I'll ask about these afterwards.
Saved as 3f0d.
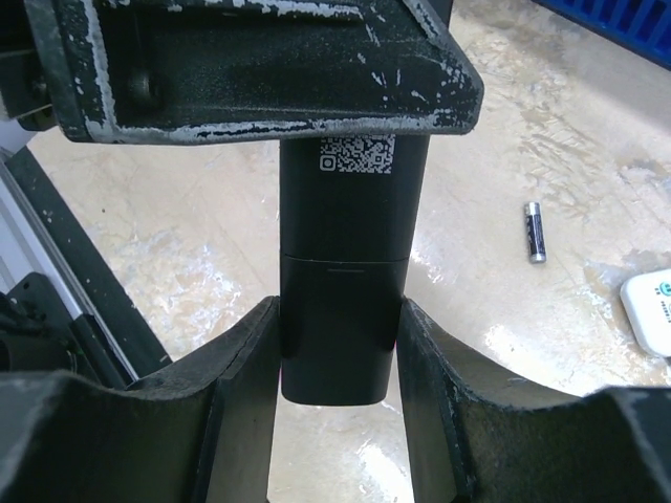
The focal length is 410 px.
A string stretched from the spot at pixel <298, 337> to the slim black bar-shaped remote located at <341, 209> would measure 2 inches.
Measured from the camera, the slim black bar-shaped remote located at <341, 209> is 4 inches away.
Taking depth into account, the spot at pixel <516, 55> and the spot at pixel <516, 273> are 7 inches apart.
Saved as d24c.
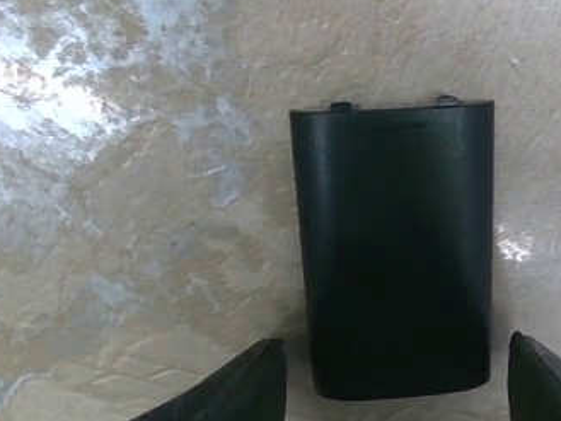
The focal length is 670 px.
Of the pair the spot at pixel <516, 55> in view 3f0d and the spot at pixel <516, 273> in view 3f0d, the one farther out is the spot at pixel <516, 55> in view 3f0d.
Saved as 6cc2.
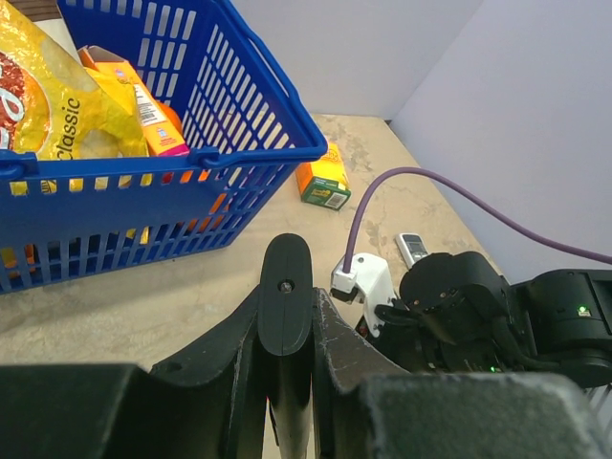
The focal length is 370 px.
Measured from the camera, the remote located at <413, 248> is 26 inches away.
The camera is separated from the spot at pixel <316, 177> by 24 inches.
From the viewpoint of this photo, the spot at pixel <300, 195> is 25 inches away.
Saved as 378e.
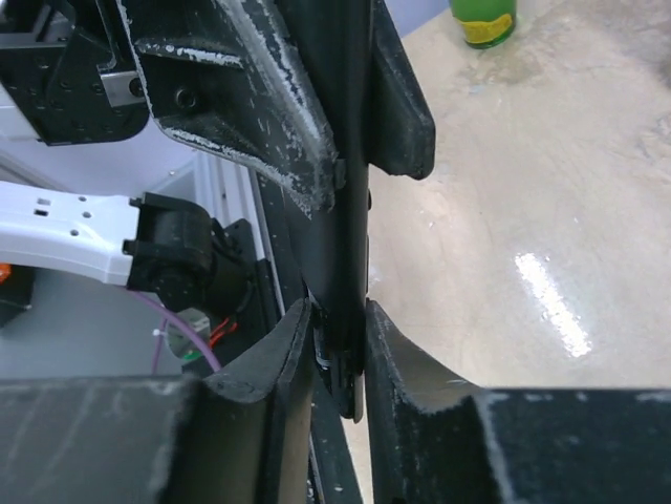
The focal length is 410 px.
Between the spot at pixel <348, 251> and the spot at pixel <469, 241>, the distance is 12 inches.
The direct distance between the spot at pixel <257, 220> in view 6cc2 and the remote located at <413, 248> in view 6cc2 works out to 11 inches.
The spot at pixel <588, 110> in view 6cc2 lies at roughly 26 inches from the camera.
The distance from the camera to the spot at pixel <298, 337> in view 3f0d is 5 inches.
